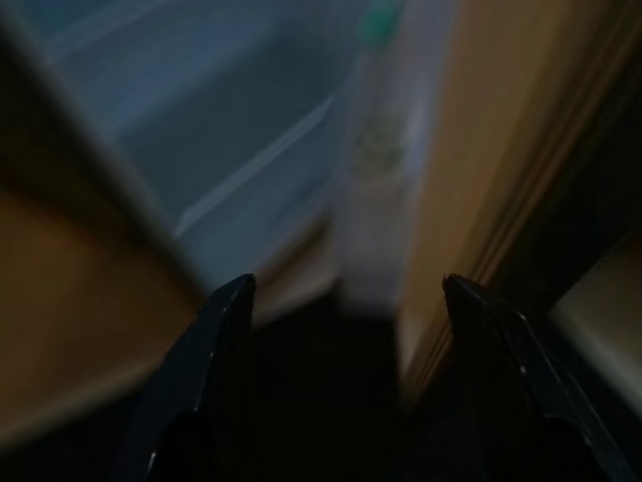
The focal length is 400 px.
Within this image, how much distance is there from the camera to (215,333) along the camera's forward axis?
7.7cm

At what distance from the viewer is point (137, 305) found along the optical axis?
82.0cm

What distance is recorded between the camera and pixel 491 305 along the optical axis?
8.7 centimetres

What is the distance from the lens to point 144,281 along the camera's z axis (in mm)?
827

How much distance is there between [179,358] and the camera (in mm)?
71

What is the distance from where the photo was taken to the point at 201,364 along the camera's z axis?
0.230 feet

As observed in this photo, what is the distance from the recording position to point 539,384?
69 mm

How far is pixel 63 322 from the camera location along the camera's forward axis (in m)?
0.83

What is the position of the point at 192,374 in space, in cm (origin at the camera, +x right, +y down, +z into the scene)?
(-2.2, 2.2, 6.8)

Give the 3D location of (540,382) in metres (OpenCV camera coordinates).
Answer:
(0.037, 0.024, 0.069)

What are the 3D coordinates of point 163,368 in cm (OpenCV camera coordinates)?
(-2.8, 2.2, 7.0)

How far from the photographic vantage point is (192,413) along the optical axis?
0.06 m
